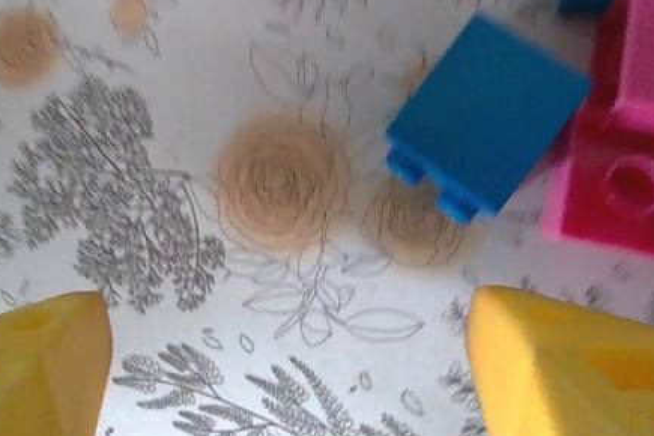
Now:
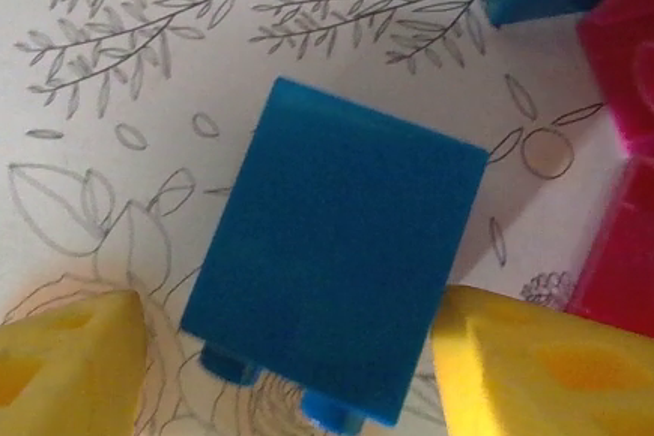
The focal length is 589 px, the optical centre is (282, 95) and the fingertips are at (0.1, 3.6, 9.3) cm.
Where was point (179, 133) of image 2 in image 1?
[368, 40]
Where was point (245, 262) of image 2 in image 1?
[436, 106]
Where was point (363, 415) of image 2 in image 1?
[481, 208]
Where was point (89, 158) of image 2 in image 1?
[305, 47]
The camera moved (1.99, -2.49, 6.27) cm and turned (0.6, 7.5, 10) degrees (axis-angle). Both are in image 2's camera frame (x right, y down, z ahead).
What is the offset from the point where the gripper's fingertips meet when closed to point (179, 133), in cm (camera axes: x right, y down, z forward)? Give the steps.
In image 1: (368, 40)
Lens distortion: small
Without the rotation = (368, 40) rotated by (-0.6, -7.5, -10) degrees = (280, 39)
Parallax in x = 280 − 179 = 101 px
Pixels from centre = 280 − 282 = -2 px
Depth = (focal length × move right − pixels from centre × move ahead) ÷ parallax = (589 × 1.99 − (-2) × 6.27) ÷ 101 = (1172.11 − (-12.54)) ÷ 101 = 1184.65 ÷ 101 = 11.7 cm
Right of the camera = (x − centre x) × depth ÷ focal length = (179 − 282) × 11.7 ÷ 589 = -2.0 cm
Down from the camera = (y − centre y) × depth ÷ focal length = (133 − 95) × 11.7 ÷ 589 = 0.8 cm
From the fingertips = (right, down, depth) − fingertips = (-2.0, 0.8, 11.7) − (0.1, 3.6, 9.3) = (-2.1, -2.8, 2.4) cm
Between the fingers? no
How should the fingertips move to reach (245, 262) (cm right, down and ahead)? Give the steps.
In image 1: (436, 106)
Lens distortion: small
Without the rotation = (436, 106) rotated by (-0.6, -7.5, -10) degrees = (356, 92)
Parallax in y = 92 − 262 = -170 px
Pixels from centre = 92 − 95 = -3 px
Depth = (focal length × move down − pixels from centre × move ahead) ÷ parallax = (589 × (-2.49) − (-3) × 6.27) ÷ (-170) = (-1466.61 − (-18.81)) ÷ (-170) = -1447.8 ÷ (-170) = 8.5 cm
Right of the camera = (x − centre x) × depth ÷ focal length = (245 − 282) × 8.5 ÷ 589 = -0.5 cm
Down from the camera = (y − centre y) × depth ÷ focal length = (262 − 95) × 8.5 ÷ 589 = 2.4 cm
From the fingertips = (right, down, depth) − fingertips = (-0.5, 2.4, 8.5) − (0.1, 3.6, 9.3) = (-0.6, -1.2, -0.8) cm
Between the fingers? maybe
